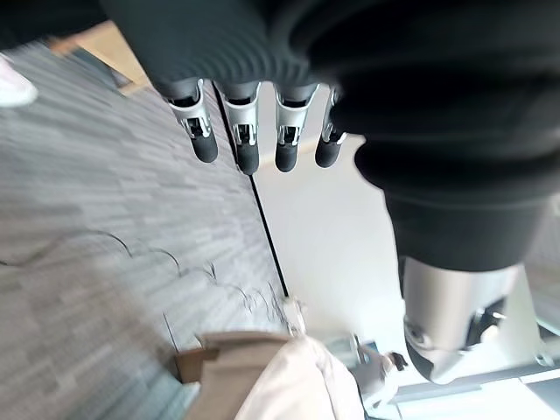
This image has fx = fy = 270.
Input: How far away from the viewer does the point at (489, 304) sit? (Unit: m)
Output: 0.110 meters.
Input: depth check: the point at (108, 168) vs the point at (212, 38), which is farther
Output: The point at (108, 168).
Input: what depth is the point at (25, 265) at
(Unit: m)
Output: 0.603 meters.
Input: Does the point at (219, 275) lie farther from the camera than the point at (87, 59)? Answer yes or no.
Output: Yes.
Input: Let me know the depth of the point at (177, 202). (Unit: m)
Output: 1.291 meters.
